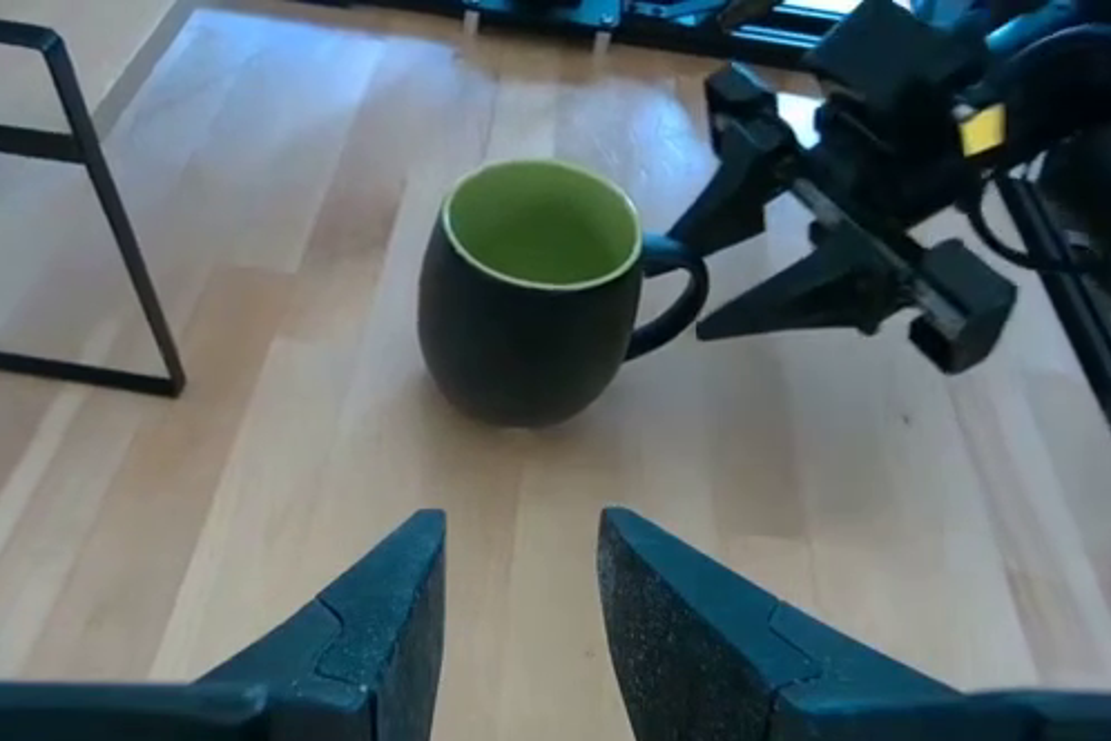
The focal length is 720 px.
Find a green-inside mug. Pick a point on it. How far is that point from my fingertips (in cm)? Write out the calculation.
Where the fingertips would meet: at (519, 535), depth ≈ 11.0 cm
Green-inside mug: at (543, 255), depth ≈ 35.1 cm
Ahead = object depth − fingertip depth = 35.1 − 11.0 = 24.1 cm
Right of the fingertips ≈ 3.4 cm
Down from the fingertips ≈ -9.4 cm
Straight-line distance = √(ahead² + right² + down²) = √(24.1² + 3.4² + (-9.4)²) = 26.1 cm
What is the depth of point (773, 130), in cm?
34.9
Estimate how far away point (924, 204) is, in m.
0.312
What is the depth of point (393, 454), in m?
0.357
